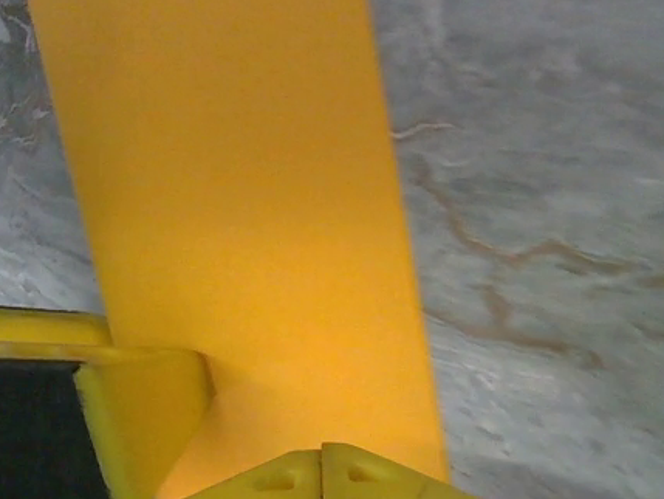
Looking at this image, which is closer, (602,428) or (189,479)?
(602,428)

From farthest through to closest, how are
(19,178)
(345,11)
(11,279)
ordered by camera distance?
(11,279) → (19,178) → (345,11)

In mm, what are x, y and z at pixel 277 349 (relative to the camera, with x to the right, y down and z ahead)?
(-13, 23, 140)

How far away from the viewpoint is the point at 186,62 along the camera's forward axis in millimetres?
136

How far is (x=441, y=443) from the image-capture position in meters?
0.12

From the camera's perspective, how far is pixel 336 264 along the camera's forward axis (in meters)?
0.12

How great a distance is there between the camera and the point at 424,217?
110mm

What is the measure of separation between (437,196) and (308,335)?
0.05 metres

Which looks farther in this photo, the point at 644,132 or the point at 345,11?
the point at 345,11

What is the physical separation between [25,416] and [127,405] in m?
0.02

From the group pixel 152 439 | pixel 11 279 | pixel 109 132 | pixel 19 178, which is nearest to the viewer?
pixel 152 439

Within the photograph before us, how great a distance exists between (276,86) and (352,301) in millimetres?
47

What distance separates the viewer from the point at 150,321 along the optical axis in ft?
0.53

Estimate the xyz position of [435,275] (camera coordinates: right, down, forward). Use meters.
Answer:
(0.019, 0.005, 0.112)

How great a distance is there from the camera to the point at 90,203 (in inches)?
6.47

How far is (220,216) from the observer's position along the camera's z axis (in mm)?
140

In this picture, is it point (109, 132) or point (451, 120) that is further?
point (109, 132)

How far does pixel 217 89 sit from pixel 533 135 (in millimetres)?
70

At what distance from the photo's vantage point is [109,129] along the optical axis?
0.15 m

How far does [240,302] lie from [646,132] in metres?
0.09

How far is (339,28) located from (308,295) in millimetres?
55

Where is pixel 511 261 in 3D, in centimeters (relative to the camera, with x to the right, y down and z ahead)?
(3.0, 0.2, 10.2)

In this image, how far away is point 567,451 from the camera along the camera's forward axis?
104 mm
